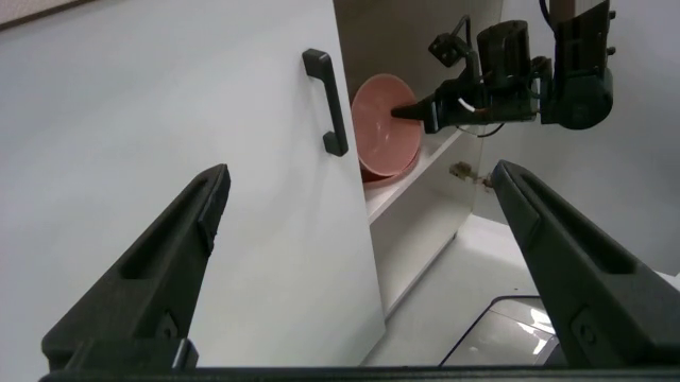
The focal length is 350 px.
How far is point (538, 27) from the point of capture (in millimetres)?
533

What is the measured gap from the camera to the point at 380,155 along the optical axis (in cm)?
54.3

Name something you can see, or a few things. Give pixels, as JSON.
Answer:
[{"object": "pink bowl", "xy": [379, 126]}]

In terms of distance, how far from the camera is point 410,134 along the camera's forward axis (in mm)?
552

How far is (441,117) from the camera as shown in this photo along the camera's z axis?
48.0 cm
